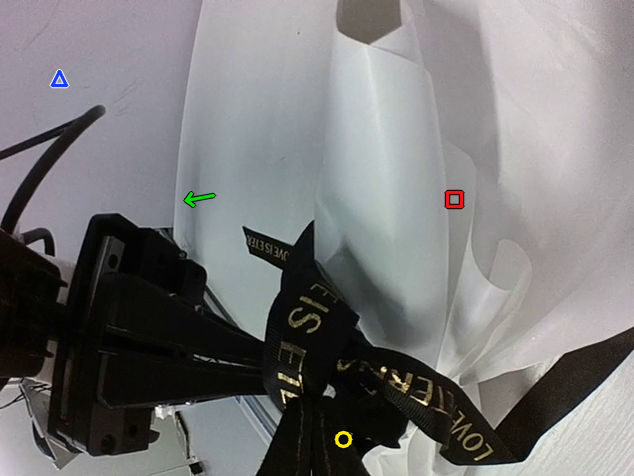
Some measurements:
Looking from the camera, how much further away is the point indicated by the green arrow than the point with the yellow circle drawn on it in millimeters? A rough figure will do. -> 476
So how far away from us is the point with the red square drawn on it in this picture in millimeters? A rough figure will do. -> 172
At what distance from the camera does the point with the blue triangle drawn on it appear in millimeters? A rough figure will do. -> 412
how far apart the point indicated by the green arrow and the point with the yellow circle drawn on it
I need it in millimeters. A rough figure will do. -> 534
